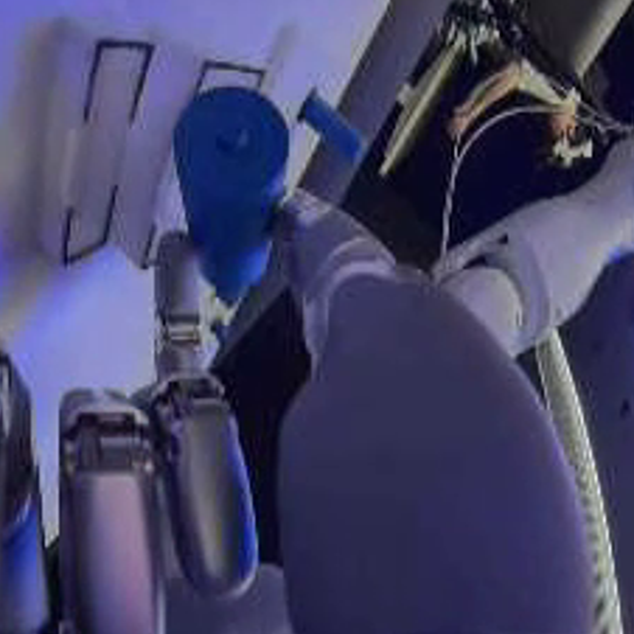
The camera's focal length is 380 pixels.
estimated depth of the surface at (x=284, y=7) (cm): 14.9
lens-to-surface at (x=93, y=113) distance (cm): 7.8
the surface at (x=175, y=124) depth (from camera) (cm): 10.3
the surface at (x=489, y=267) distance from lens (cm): 37.0
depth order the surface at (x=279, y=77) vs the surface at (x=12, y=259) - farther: surface at (x=279, y=77)
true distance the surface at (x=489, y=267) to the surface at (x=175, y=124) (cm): 34.4
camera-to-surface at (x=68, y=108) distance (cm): 7.4
